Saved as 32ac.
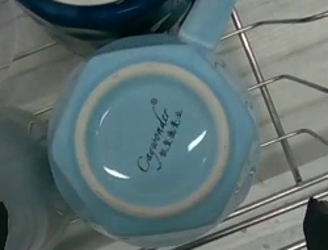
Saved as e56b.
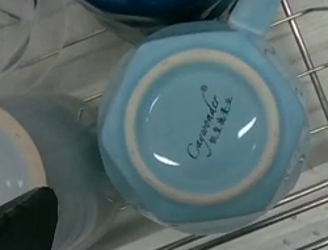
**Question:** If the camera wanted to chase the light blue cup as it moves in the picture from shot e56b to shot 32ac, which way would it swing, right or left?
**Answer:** Left.

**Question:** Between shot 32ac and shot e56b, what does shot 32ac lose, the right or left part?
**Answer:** Left.

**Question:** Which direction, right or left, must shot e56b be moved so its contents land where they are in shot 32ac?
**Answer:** Left.

